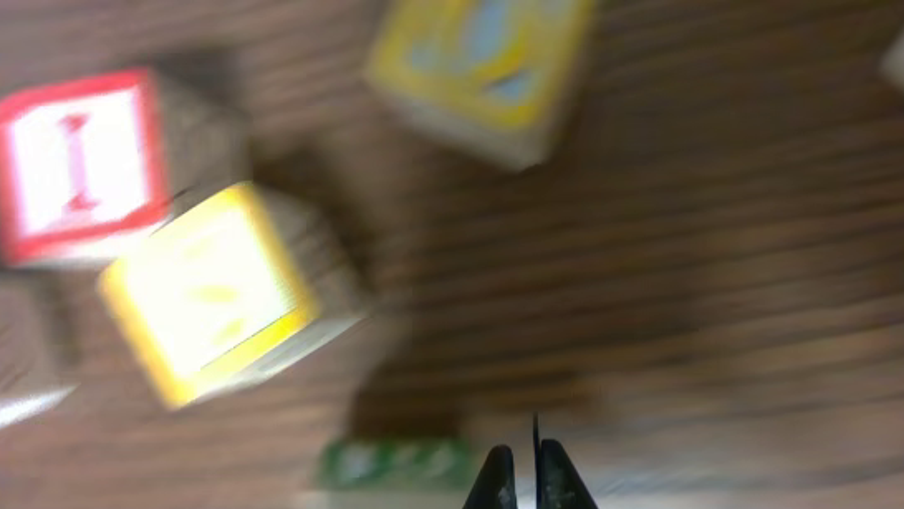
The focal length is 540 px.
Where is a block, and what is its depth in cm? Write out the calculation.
Pixel: (118, 148)
Endpoints: (112, 73), (127, 250)
Span in the image = √((127 − 112)² + (250 − 73)²) = 178 px
Actual span ≈ 3.3 cm
Distance = focal length × actual span / span in the image = 540 × 3.3 / 178 = 10.0 cm
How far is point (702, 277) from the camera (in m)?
0.12
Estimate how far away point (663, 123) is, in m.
0.12
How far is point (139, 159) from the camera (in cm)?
10.0
